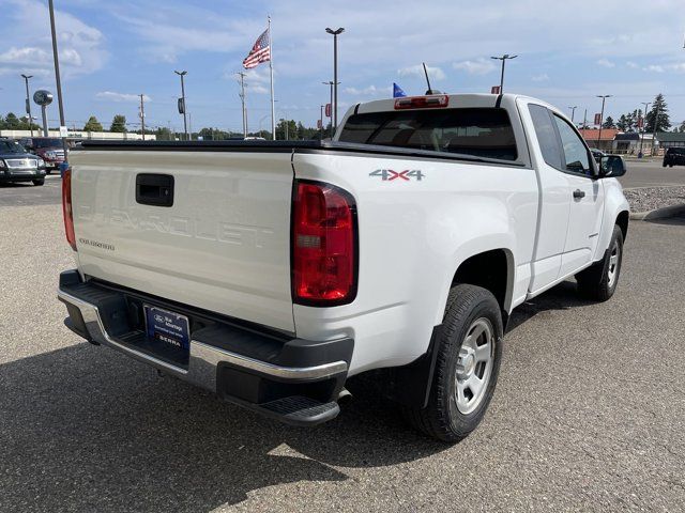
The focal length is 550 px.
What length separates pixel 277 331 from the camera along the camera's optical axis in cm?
227

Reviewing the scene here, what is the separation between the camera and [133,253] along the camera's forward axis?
278 centimetres

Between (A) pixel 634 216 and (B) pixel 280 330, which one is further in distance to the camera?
(A) pixel 634 216

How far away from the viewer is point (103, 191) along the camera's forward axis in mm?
2867

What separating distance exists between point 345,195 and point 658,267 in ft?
22.6

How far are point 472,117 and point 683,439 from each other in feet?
7.95

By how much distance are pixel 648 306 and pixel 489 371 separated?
10.8ft

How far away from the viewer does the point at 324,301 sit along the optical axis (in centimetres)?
213

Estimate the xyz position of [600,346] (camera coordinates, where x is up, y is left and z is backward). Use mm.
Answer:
(-734, -2099, -4441)

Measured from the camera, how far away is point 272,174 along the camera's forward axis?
2152 mm

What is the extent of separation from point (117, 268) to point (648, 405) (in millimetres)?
3271

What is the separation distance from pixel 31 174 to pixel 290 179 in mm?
19895

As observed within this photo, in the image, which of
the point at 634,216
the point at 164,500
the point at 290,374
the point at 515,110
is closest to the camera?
the point at 290,374

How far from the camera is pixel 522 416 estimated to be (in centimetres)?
328

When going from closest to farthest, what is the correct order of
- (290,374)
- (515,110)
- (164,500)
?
1. (290,374)
2. (164,500)
3. (515,110)

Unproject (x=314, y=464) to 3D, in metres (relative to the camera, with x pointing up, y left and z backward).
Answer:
(-1.06, 0.14, -2.79)

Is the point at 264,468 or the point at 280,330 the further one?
the point at 264,468

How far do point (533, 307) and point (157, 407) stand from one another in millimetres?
3831

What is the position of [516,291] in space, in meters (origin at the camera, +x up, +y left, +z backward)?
(-0.22, -1.11, -3.48)

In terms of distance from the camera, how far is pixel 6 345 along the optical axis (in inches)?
169

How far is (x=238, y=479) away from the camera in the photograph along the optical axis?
2650 mm

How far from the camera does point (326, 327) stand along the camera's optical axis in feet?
7.06

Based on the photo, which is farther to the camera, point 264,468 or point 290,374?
point 264,468
